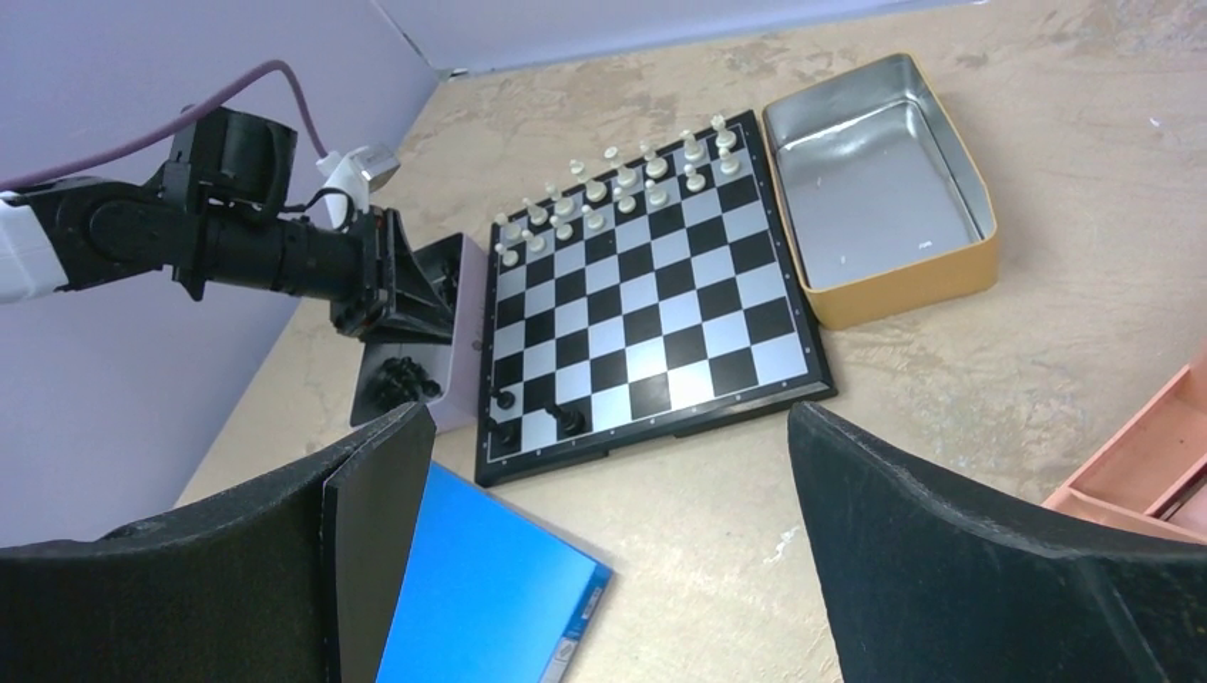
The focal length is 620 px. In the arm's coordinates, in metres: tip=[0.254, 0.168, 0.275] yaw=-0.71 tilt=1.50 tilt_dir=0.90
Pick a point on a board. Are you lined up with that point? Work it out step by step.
Board: pixel (651, 326)
Spot straight below the gripper: (835, 612)
Offset right in the picture ≈ -0.093 m
Offset up in the picture ≈ 0.213 m
Picture right, in the arm's axes = (cos(yaw), sin(yaw)) = (cos(-0.71), sin(-0.71)) = (0.758, -0.652)
Picture up, in the arm's axes = (-sin(yaw), cos(yaw)) = (0.652, 0.758)
Move = offset right × picture right + offset up × picture up = -0.093 × (0.758, -0.652) + 0.213 × (0.652, 0.758) = (0.068, 0.222) m
Target = tip + move = (0.254, 0.168) + (0.068, 0.222) = (0.322, 0.390) m
Distance to move = √(0.068² + 0.222²) = 0.232 m
Lined up (within 0.02 m)? 0.232 ≥ 0.02, so no
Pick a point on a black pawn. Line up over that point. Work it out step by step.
Black pawn: pixel (571, 420)
Spot straight below the gripper: (835, 612)
Offset right in the picture ≈ -0.161 m
Offset up in the picture ≈ 0.147 m
Picture right, in the arm's axes = (cos(yaw), sin(yaw)) = (cos(-0.71), sin(-0.71)) = (0.758, -0.652)
Picture up, in the arm's axes = (-sin(yaw), cos(yaw)) = (0.652, 0.758)
Move = offset right × picture right + offset up × picture up = -0.161 × (0.758, -0.652) + 0.147 × (0.652, 0.758) = (-0.026, 0.216) m
Target = tip + move = (0.254, 0.168) + (-0.026, 0.216) = (0.228, 0.384) m
Distance to move = √((-0.026)² + 0.216²) = 0.218 m
Lined up before moving (within 0.02 m)? 0.218 ≥ 0.02, so no
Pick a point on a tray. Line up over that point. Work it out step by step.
Tray: pixel (881, 192)
Spot straight below the gripper: (835, 612)
Offset right in the picture ≈ 0.090 m
Offset up in the picture ≈ 0.280 m
Picture right, in the arm's axes = (cos(yaw), sin(yaw)) = (cos(-0.71), sin(-0.71)) = (0.758, -0.652)
Picture up, in the arm's axes = (-sin(yaw), cos(yaw)) = (0.652, 0.758)
Move = offset right × picture right + offset up × picture up = 0.090 × (0.758, -0.652) + 0.280 × (0.652, 0.758) = (0.251, 0.154) m
Target = tip + move = (0.254, 0.168) + (0.251, 0.154) = (0.505, 0.322) m
Distance to move = √(0.251² + 0.154²) = 0.294 m
Lined up before moving (within 0.02 m)? 0.294 ≥ 0.02, so no
